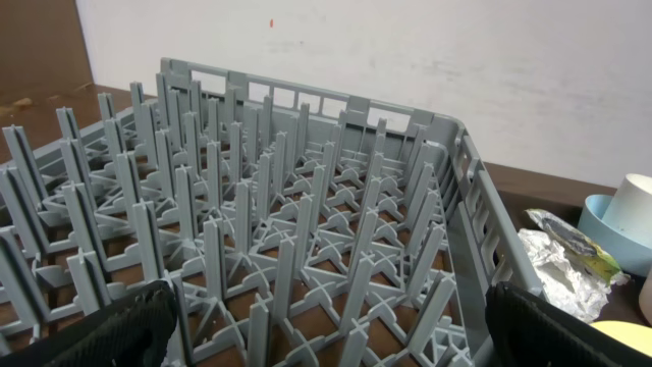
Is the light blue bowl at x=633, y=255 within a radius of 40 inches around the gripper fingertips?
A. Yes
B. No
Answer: A
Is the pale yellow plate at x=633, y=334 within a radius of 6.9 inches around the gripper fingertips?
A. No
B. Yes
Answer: A
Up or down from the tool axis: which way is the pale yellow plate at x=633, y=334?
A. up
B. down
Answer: B
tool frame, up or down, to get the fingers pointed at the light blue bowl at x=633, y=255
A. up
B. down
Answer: B
